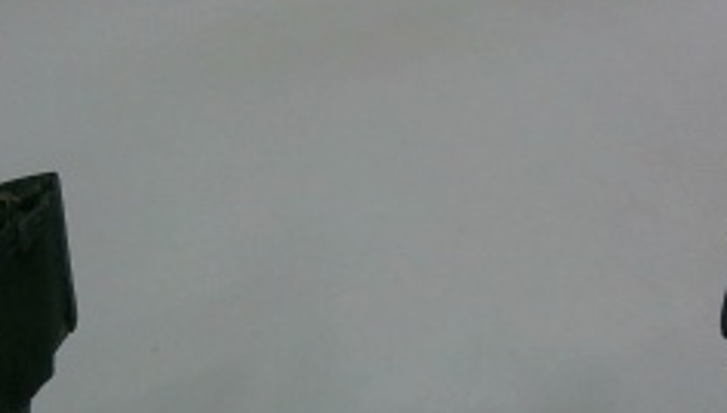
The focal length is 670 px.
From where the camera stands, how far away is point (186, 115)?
0.917ft

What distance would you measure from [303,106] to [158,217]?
0.09m

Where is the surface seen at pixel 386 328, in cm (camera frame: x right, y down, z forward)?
(0.7, 3.7, 20.4)

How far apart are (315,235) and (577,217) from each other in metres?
0.10

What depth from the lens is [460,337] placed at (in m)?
0.20

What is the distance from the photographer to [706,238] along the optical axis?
0.24 metres

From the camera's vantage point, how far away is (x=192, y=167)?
25.5 centimetres

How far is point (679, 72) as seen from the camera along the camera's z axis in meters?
0.32

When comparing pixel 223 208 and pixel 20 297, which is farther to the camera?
pixel 223 208

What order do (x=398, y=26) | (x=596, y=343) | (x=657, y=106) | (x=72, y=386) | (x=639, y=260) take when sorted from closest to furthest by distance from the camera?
(x=72, y=386), (x=596, y=343), (x=639, y=260), (x=657, y=106), (x=398, y=26)

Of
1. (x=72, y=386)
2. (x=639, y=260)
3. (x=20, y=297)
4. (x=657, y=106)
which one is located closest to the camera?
(x=20, y=297)

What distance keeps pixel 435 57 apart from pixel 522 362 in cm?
17.3

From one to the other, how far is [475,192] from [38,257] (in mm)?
191

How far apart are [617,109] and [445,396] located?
0.559ft

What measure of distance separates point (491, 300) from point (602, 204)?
6.7cm

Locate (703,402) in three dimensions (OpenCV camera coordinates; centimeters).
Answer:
(9.4, 5.4, 19.2)

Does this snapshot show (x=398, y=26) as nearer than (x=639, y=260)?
No

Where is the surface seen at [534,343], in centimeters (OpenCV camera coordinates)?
(5.1, 4.1, 20.3)

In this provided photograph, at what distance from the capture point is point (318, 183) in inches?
9.90

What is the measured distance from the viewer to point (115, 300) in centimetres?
20.6

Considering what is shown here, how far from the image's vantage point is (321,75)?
0.31 m

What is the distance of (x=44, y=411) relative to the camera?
0.582 ft
